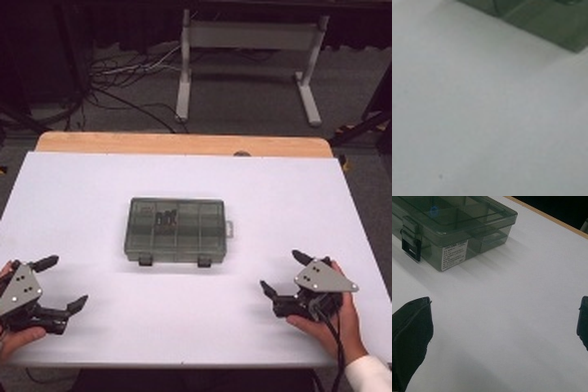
closest between the spot at (510, 60) and the spot at (394, 8): spot at (510, 60)
the spot at (482, 45) vs the spot at (553, 90) closest: spot at (553, 90)
line length the spot at (517, 114) to the spot at (542, 70) (m): 0.033
the spot at (404, 129) distance from viewpoint (m): 0.205
distance from camera to the spot at (517, 114) (m): 0.194
the spot at (542, 70) depth (from camera) (m): 0.213
3D dist the spot at (553, 90) to the spot at (482, 45) (m): 0.061
